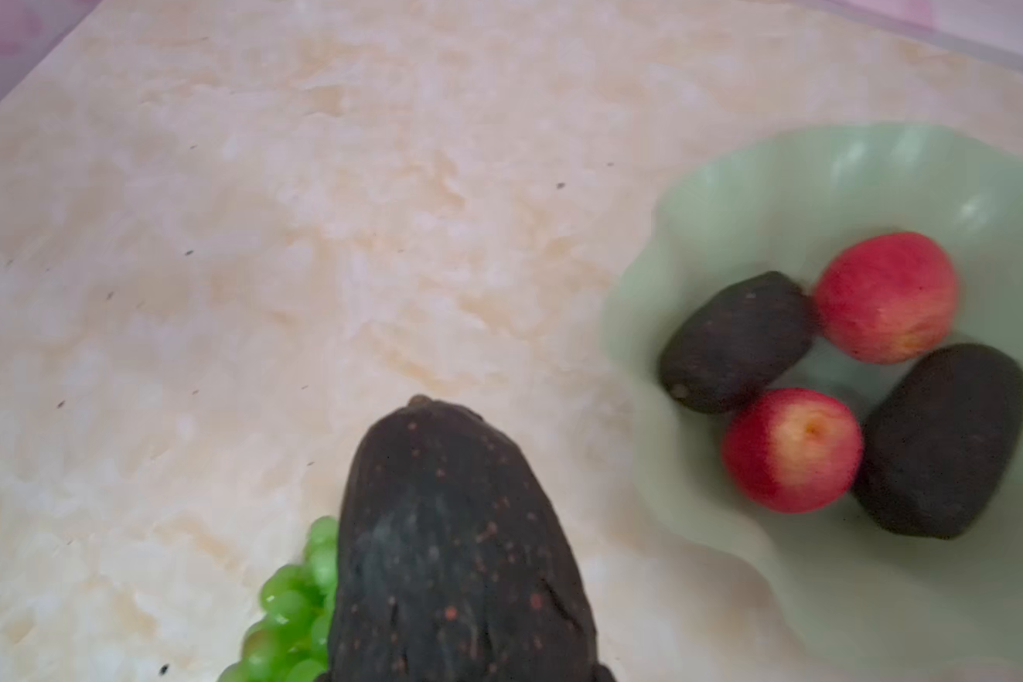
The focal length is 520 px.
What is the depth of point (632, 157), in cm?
33.3
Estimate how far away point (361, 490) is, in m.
0.091
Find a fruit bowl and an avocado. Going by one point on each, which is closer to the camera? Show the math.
Fruit bowl: at (997, 601), depth ≈ 19.5 cm
Avocado: at (750, 330), depth ≈ 23.5 cm
Depths: 19.5 < 23.5
Closer: fruit bowl
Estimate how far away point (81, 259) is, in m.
0.370
